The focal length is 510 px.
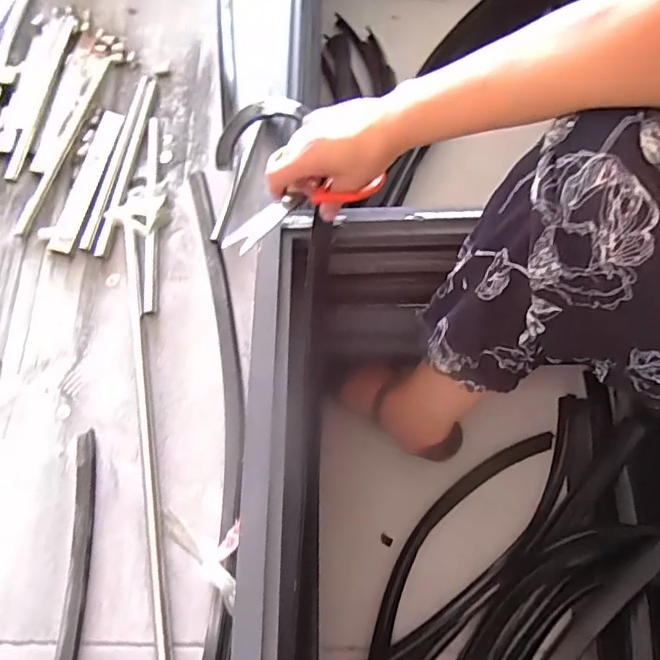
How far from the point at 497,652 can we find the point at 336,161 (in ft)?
2.08

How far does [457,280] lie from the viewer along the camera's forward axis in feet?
1.54

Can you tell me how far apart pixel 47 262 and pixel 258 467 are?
0.65m

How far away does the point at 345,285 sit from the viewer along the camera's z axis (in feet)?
2.20

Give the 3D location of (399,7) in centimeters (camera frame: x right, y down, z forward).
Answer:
(15.2, -72.1, 120.4)

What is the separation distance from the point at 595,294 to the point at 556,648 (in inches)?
20.68

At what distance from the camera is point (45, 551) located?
2.259 ft

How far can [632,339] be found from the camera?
376 mm

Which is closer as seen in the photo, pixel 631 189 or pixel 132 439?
pixel 631 189

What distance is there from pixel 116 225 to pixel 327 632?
75.4 cm

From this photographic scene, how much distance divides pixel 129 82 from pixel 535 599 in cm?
120.7

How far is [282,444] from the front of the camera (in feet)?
1.71

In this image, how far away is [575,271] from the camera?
0.36 m

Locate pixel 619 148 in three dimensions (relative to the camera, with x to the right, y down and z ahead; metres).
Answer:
(0.176, -0.109, 0.330)

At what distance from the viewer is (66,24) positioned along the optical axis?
1170mm

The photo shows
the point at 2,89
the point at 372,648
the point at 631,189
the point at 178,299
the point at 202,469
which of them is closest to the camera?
the point at 631,189

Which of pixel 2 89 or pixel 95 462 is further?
pixel 2 89

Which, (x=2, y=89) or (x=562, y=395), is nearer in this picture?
(x=562, y=395)

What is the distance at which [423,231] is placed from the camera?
0.57m

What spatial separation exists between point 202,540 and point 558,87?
65.5 cm

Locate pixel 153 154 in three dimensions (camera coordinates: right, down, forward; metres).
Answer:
(-0.350, -0.344, 1.013)

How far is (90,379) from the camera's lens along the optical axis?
32.62 inches

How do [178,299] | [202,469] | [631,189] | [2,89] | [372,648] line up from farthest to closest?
1. [2,89]
2. [178,299]
3. [202,469]
4. [372,648]
5. [631,189]
